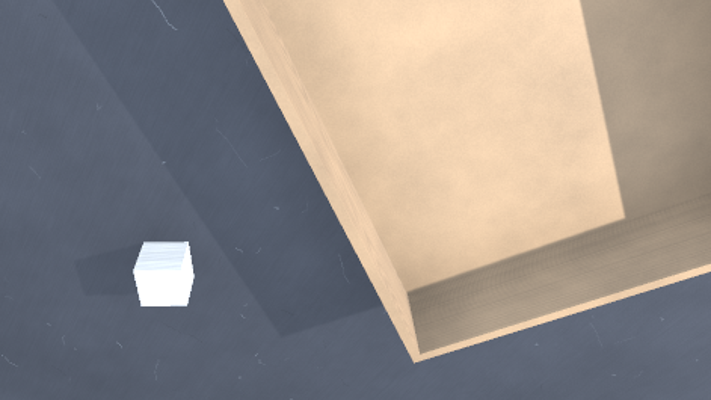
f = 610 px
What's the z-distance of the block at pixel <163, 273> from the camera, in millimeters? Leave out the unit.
289

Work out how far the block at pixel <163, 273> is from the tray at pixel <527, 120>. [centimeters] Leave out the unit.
18.2

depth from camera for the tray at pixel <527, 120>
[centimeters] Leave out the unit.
28.1

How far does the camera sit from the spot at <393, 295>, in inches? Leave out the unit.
11.2

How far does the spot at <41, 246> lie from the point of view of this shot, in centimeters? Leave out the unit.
30.3

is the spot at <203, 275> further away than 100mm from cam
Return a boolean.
True

